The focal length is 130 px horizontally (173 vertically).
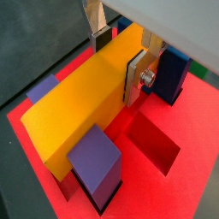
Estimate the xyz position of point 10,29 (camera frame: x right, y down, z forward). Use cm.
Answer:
(-19.6, -12.4, 27.1)

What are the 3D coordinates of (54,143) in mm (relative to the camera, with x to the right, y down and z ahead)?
(-35, 16, 89)

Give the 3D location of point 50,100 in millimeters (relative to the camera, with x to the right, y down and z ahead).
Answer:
(-44, -6, 105)

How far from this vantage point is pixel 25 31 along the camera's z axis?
28.4 cm

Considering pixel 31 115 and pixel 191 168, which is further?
pixel 191 168

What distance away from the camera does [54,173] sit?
9.6 centimetres

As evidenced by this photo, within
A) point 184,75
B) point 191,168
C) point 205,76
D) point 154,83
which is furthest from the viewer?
point 205,76

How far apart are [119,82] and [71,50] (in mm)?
273

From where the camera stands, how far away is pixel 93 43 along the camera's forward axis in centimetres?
12.9

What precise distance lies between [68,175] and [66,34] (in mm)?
262

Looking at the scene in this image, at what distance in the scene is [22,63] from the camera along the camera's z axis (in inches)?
11.10

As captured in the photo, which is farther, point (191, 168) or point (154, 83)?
point (154, 83)

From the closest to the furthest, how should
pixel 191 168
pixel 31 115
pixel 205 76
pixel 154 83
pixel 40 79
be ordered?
pixel 31 115 < pixel 191 168 < pixel 154 83 < pixel 205 76 < pixel 40 79

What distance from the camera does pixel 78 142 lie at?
103mm

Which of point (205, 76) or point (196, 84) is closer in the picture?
point (196, 84)

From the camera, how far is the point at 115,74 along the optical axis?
0.12 meters

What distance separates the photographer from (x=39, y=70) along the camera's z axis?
0.30 m

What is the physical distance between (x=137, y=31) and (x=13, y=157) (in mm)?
239

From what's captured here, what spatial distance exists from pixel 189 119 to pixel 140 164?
0.267ft

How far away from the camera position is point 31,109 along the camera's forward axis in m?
0.10

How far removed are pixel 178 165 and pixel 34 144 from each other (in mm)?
143

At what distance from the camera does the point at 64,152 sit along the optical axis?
95 millimetres

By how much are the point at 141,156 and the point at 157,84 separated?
3.09 inches
